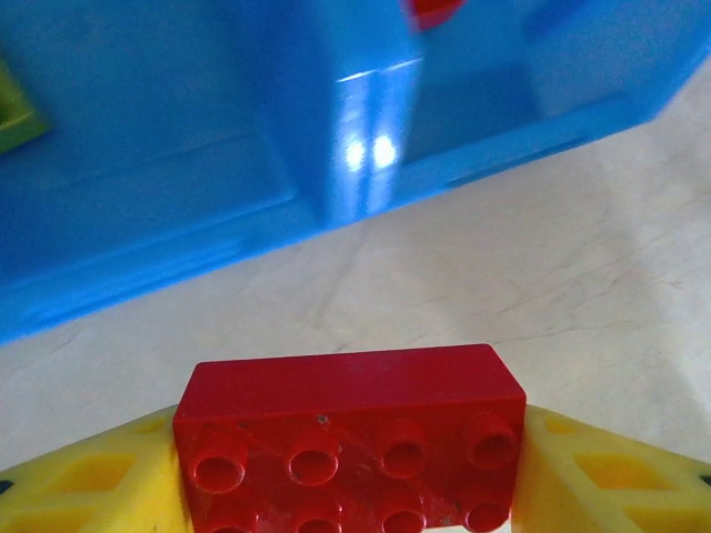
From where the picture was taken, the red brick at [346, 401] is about 7.8 centimetres away.
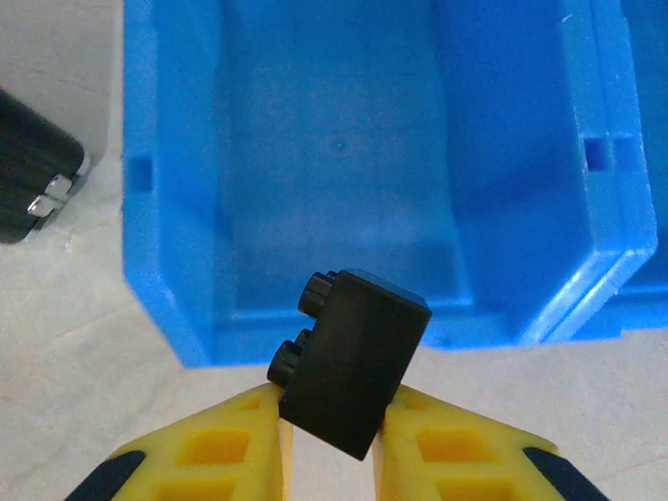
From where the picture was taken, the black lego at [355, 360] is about 7.7 centimetres away.
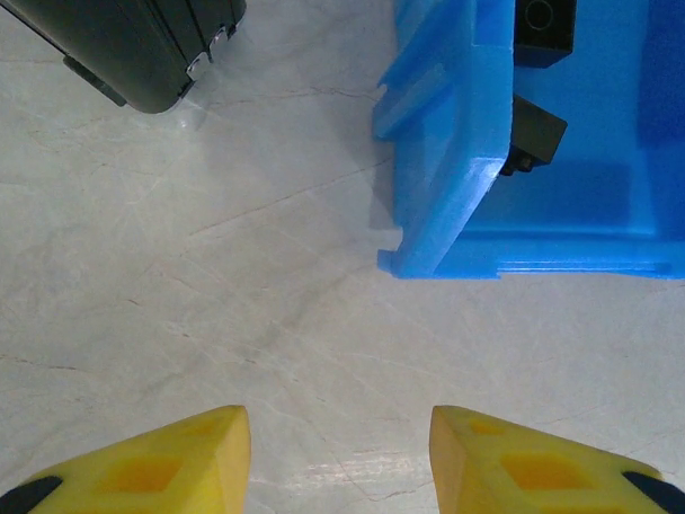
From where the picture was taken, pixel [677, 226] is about 20.9 centimetres away.
